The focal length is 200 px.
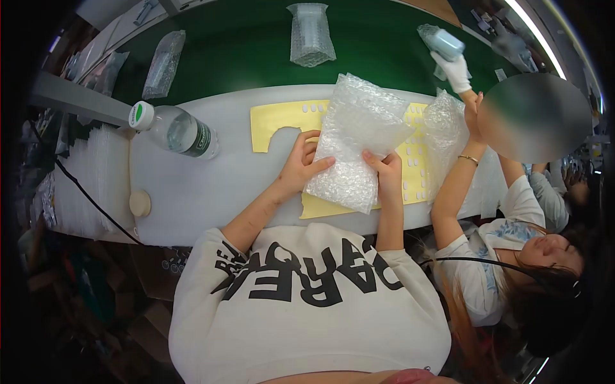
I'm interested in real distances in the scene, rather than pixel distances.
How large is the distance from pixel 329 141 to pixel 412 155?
213 millimetres

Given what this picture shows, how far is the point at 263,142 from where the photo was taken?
368 mm

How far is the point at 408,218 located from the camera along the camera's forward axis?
418 mm

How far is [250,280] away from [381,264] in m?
0.20

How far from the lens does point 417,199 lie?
41.0 cm

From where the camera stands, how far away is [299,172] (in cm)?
31.7

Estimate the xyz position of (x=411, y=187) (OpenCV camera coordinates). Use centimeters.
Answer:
(21.5, -1.6, 40.6)

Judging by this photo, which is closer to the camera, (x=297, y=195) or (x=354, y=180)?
(x=354, y=180)

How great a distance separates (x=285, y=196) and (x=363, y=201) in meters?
0.13

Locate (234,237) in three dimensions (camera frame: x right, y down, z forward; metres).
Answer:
(-0.143, 0.076, 0.318)

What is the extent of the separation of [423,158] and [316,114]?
0.26 m

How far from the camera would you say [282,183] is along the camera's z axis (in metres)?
0.32

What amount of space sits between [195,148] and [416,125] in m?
0.46

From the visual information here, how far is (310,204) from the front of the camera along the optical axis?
1.241 ft

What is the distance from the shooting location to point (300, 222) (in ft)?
1.25

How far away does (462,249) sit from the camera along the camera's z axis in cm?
31.0

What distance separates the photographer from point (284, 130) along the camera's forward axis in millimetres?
374

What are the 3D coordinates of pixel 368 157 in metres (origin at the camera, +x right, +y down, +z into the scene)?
(0.092, -0.065, 0.333)

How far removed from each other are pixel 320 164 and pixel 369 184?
88mm
